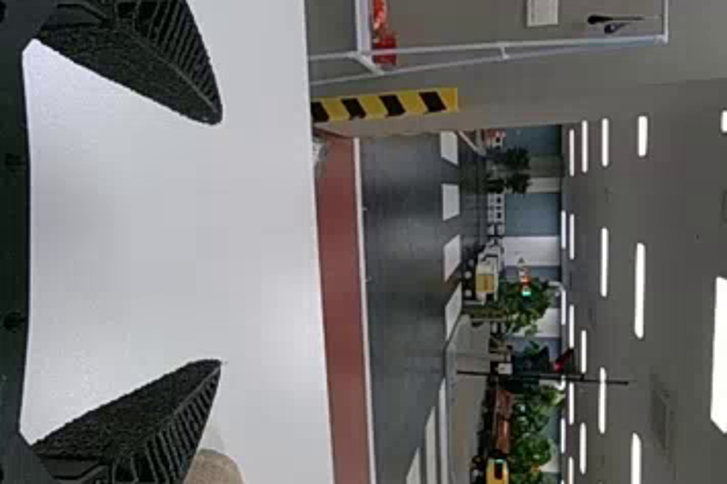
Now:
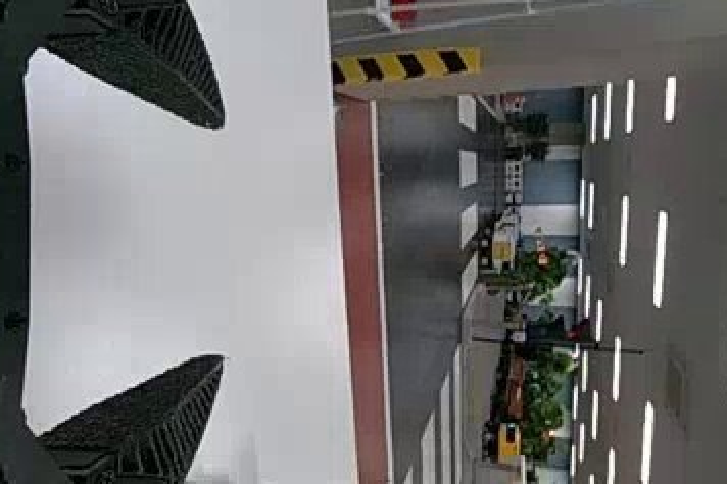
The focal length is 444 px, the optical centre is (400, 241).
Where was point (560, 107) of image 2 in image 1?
[539, 141]
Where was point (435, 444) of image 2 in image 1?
[421, 482]
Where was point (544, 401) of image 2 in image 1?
[532, 435]
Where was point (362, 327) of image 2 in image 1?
[345, 363]
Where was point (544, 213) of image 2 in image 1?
[526, 244]
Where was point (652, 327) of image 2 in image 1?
[635, 358]
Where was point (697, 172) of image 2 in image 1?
[671, 205]
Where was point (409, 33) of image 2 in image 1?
[391, 75]
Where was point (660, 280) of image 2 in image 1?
[641, 311]
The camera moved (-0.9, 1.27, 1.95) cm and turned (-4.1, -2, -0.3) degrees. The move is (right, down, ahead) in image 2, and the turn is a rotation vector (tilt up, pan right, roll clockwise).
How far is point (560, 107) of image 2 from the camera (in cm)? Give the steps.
Match in image 1: (539, 141)
Lens distortion: small
Without the rotation = (539, 141) rotated by (4.1, 2, 0.3) degrees = (560, 106)
Shift in y = 106 - 107 = -1 px, too small to triangulate
Depth: about 1168.7 cm
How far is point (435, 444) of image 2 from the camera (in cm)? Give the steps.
Match in image 1: (421, 482)
Lens distortion: small
Without the rotation = (421, 482) rotated by (4.1, 2, 0.3) degrees = (434, 443)
Shift in x = 434 - 435 = -1 px, too small to triangulate
Depth: about 501.1 cm
